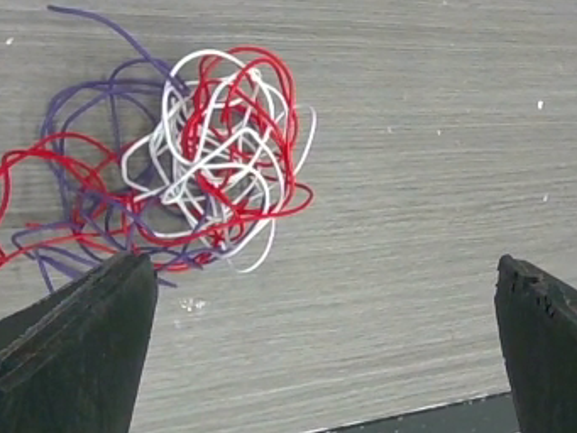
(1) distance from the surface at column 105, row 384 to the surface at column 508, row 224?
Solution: 0.350 m
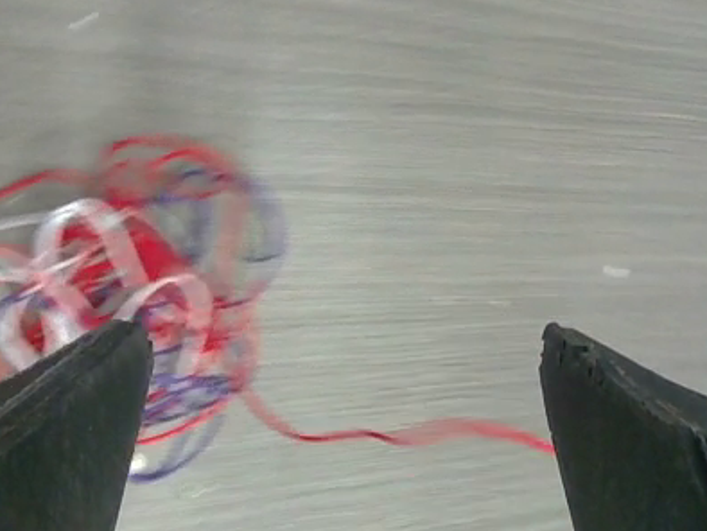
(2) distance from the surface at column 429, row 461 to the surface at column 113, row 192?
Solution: 0.217 m
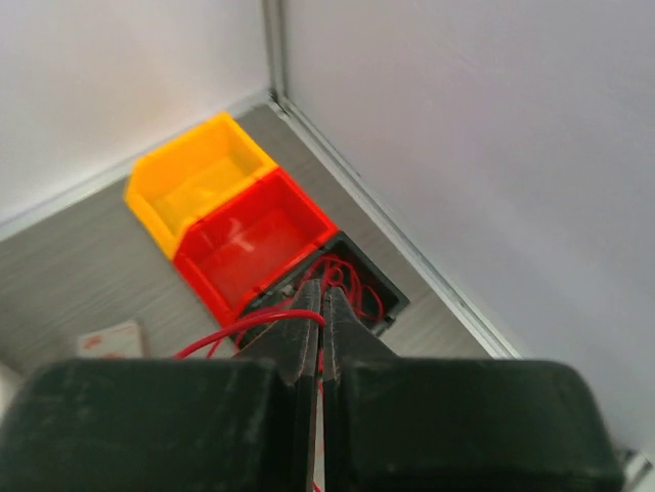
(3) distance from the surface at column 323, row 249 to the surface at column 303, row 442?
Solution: 0.414 m
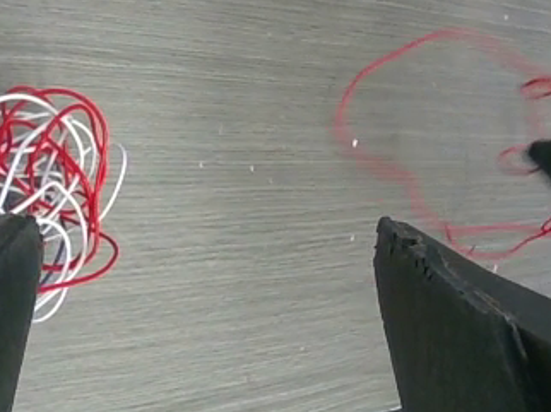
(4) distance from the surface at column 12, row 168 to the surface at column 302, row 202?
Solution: 0.207 m
